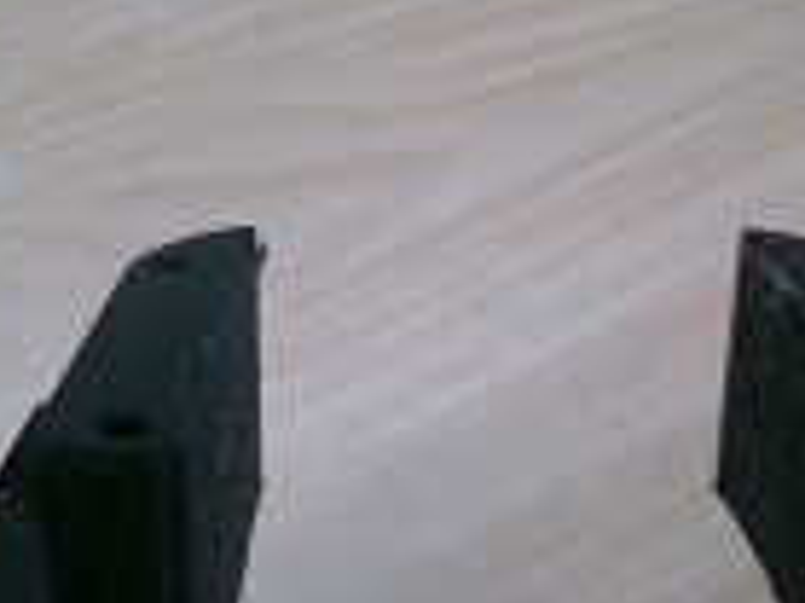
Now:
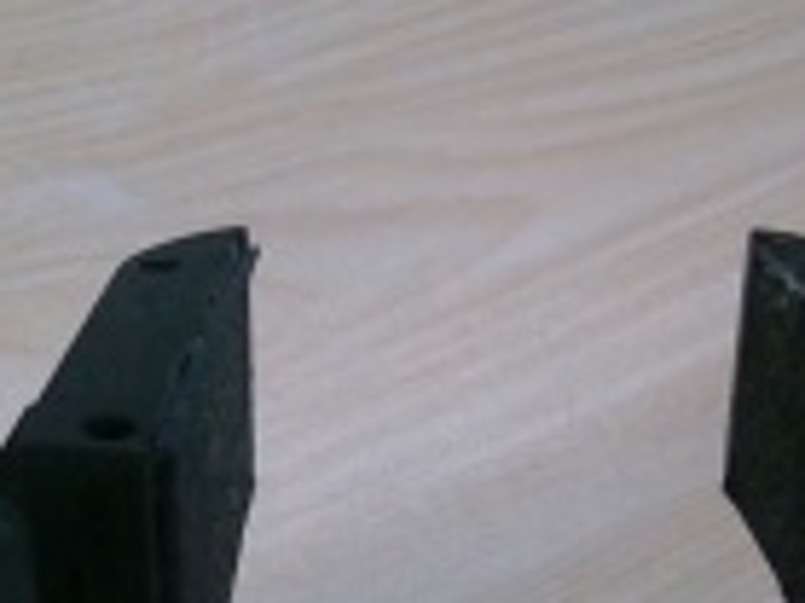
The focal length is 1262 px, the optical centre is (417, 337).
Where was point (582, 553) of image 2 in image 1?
[504, 524]
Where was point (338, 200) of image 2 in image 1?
[243, 163]
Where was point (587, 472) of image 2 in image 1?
[509, 438]
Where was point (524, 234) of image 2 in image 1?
[440, 189]
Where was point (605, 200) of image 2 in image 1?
[525, 148]
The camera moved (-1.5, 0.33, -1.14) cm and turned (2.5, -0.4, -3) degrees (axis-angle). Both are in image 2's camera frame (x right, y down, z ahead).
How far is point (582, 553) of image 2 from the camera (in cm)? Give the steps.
Same point in image 1: (504, 524)
Lens distortion: small
Corrected for the turn = (504, 524) rotated by (-2.5, 0.4, 3) degrees = (502, 585)
Parallax in x = 502 - 582 = -80 px
Pixels from centre = 502 - 417 = 85 px
Depth = (focal length * move right - pixels from centre * move ahead) / parallax = (1262 * (-1.5) - 85 * (-1.14)) / (-80) = (-1893 - (-96.9)) / (-80) = -1796.1 / (-80) = 22.5 cm
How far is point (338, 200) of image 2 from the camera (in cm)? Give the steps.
Same point in image 1: (243, 163)
Lens distortion: small
Corrected for the turn = (243, 163) rotated by (-2.5, 0.4, 3) degrees = (261, 210)
Parallax in x = 261 - 338 = -77 px
Pixels from centre = 261 - 417 = -156 px
Depth = (focal length * move right - pixels from centre * move ahead) / parallax = (1262 * (-1.5) - (-156) * (-1.14)) / (-77) = (-1893 - 177.84) / (-77) = -2070.84 / (-77) = 26.9 cm
